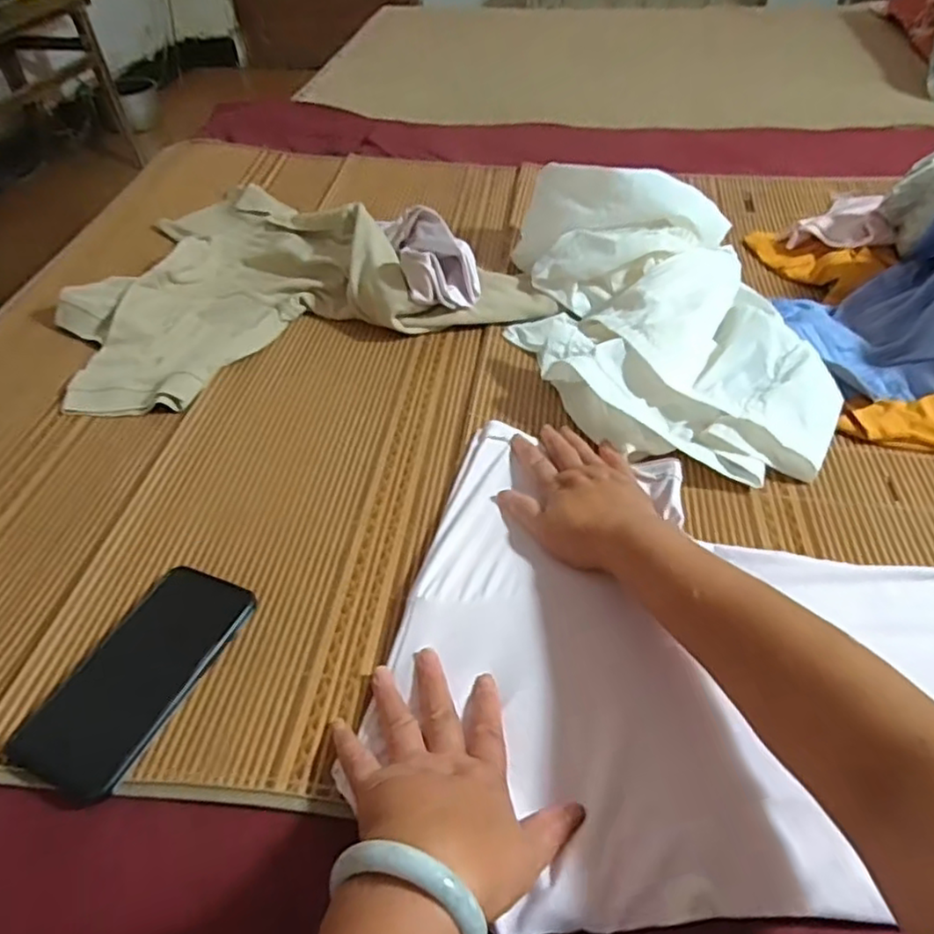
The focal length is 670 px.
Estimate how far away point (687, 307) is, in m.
0.636
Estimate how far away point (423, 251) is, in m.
0.723
